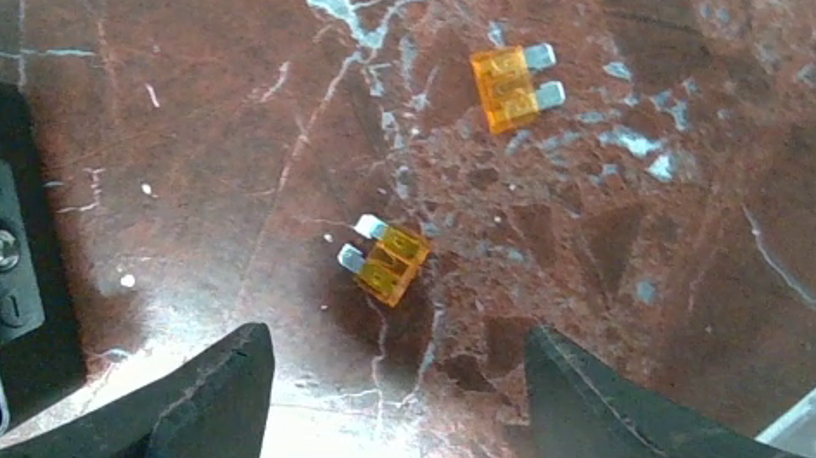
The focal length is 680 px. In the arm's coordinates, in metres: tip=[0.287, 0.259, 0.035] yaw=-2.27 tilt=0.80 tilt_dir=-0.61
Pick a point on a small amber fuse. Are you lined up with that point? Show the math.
Small amber fuse: pixel (510, 95)
Going straight down, the gripper lands at: (388, 320)
Offset right in the picture ≈ 0.030 m
Offset up in the picture ≈ 0.054 m
Picture right, in the arm's axes = (cos(yaw), sin(yaw)) = (cos(-2.27), sin(-2.27)) = (-0.644, -0.765)
Picture up, in the arm's axes = (-sin(yaw), cos(yaw)) = (0.765, -0.644)
Move = offset right · picture right + offset up · picture up = 0.030 · (-0.644, -0.765) + 0.054 · (0.765, -0.644) = (0.022, -0.058) m
New position = tip + move = (0.287, 0.259) + (0.022, -0.058) = (0.309, 0.201) m
Distance to move = √(0.022² + (-0.058)²) = 0.062 m
Lined up (within 0.02 m)? 0.062 ≥ 0.02, so no
